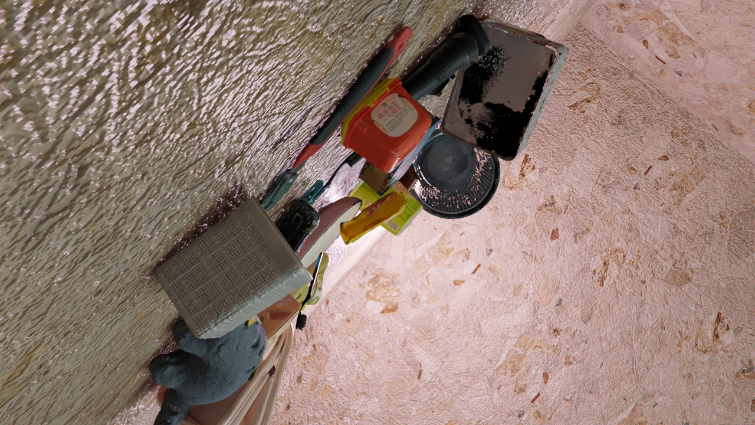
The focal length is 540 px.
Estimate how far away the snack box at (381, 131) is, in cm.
65.0
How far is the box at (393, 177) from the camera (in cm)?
90.5
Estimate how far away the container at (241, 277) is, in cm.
52.1
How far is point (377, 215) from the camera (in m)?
0.91
